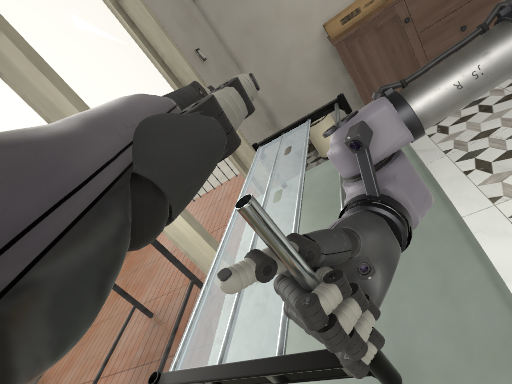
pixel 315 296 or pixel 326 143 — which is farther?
pixel 326 143

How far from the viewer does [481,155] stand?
1.562m

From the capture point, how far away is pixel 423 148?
74.52 inches

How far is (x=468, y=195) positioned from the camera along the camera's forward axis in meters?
1.423

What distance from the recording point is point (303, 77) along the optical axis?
252.1cm

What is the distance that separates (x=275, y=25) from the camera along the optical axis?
2.336 meters

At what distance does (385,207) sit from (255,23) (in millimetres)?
2484

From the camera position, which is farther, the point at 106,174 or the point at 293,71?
the point at 293,71

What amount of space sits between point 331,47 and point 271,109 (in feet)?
2.285

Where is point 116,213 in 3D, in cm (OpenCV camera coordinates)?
(-2.9, 0.4, 6.2)

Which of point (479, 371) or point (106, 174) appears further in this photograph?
point (479, 371)

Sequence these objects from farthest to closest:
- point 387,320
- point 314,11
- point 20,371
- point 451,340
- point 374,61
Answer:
point 314,11
point 374,61
point 387,320
point 451,340
point 20,371

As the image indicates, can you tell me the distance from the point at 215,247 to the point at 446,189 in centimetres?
122.6

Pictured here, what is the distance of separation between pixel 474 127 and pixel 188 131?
2151 mm

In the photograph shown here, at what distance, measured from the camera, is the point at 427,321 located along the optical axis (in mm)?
387

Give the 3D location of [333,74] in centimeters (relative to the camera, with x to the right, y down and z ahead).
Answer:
(64.8, -98.2, 248.2)

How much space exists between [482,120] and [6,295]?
2.245m

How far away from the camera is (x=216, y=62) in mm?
2121

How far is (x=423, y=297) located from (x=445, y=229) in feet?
0.414

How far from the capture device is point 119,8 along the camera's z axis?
154.5 cm

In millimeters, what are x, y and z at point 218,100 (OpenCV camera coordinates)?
(-15, -35, 115)

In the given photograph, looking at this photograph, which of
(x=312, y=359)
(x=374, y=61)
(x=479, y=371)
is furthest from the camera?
(x=374, y=61)

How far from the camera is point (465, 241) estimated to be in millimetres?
438
